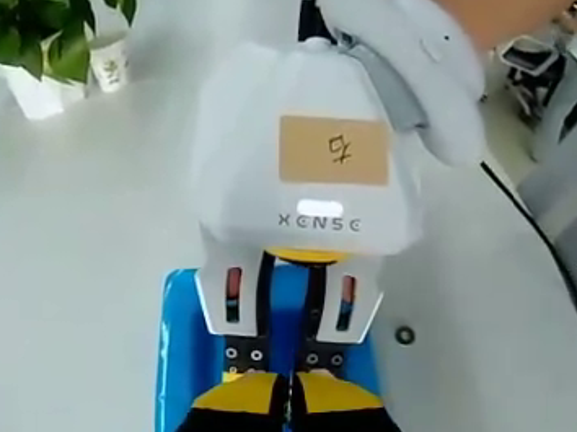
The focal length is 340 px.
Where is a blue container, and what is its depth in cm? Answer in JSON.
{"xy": [189, 351], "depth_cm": 21.7}
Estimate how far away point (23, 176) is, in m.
0.34
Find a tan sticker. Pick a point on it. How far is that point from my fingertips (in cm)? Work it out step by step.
Where the fingertips would meet: pixel (293, 379), depth ≈ 11.6 cm
Tan sticker: pixel (320, 150), depth ≈ 7.4 cm
Forward = object depth - fingertip depth = 7.4 - 11.6 = -4.2 cm
Right of the fingertips ≈ 0.4 cm
Down from the fingertips ≈ -7.3 cm
Straight-line distance = √(forward² + right² + down²) = √((-4.2)² + 0.4² + (-7.3)²) = 8.4 cm
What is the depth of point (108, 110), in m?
0.43
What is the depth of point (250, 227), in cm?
7.9
